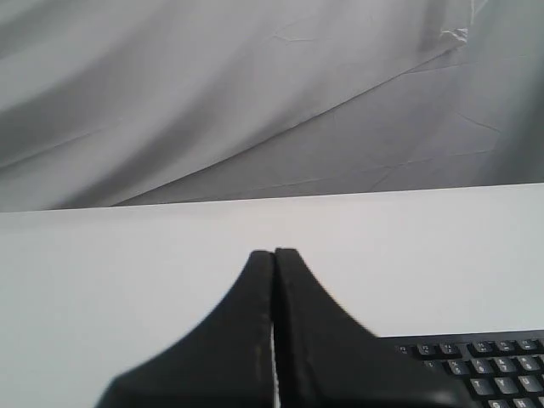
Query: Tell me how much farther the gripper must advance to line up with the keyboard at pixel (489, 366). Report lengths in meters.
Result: approx. 0.077 m
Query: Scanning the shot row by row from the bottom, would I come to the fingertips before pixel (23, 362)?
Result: no
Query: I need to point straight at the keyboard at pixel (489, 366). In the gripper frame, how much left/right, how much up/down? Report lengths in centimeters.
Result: right: 11.5 cm, down: 9.9 cm
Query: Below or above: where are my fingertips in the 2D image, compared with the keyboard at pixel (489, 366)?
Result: above
